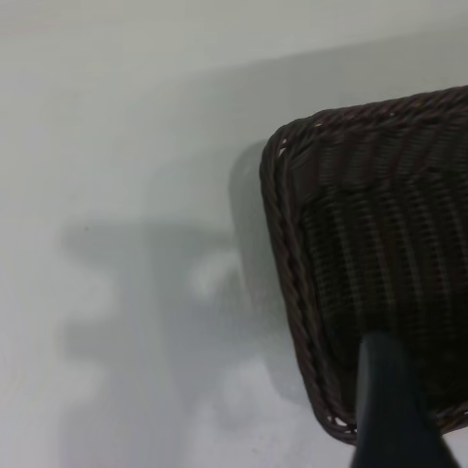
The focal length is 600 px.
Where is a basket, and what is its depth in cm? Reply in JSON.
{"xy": [404, 245], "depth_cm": 44.2}
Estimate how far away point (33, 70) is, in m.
0.44
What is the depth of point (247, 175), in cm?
45.7
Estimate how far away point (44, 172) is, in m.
0.44
